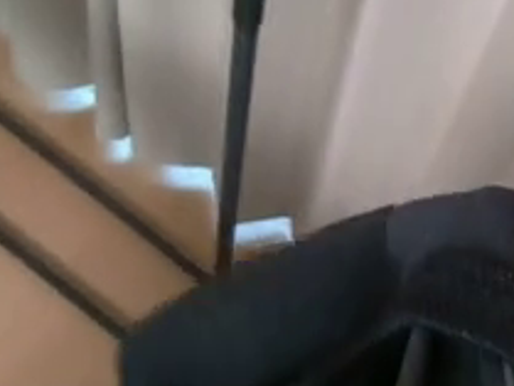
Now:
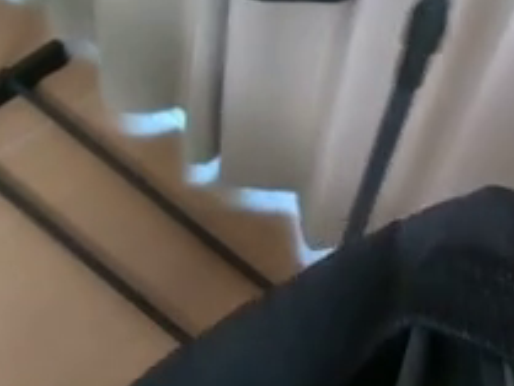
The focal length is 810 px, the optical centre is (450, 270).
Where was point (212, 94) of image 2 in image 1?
[114, 64]
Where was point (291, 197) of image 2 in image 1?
[206, 174]
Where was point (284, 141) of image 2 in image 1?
[190, 112]
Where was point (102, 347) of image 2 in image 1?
[9, 322]
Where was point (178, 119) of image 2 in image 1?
[91, 94]
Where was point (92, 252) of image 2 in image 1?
[1, 227]
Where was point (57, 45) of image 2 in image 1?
out of view
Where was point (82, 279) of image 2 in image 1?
out of view
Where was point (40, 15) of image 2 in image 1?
out of view
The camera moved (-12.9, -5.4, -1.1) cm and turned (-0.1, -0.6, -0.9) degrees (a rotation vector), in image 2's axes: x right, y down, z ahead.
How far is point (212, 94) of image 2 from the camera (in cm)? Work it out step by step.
Match in image 1: (114, 64)
Lens distortion: small
With the camera's turn undone = (114, 64) rotated by (0.1, 0.6, 0.9) degrees = (127, 58)
Shift in x = 127 − 212 = -85 px
Pixels from centre = 127 − 450 = -323 px
Depth = (focal length × move right − pixels from centre × move ahead) / shift = (810 × (-12.9) − (-323) × (-1.1)) / (-85) = (-10449 − 355.3) / (-85) = -10804.3 / (-85) = 127.1 cm
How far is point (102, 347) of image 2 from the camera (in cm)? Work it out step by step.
Match in image 1: (9, 322)
Lens distortion: small
With the camera's turn undone = (9, 322) rotated by (0.1, 0.6, 0.9) degrees = (19, 313)
Shift in x = 19 − 102 = -83 px
Pixels from centre = 19 − 450 = -431 px
Depth = (focal length × move right − pixels from centre × move ahead) / shift = (810 × (-12.9) − (-431) × (-1.1)) / (-83) = (-10449 − 474.1) / (-83) = -10923.1 / (-83) = 131.6 cm
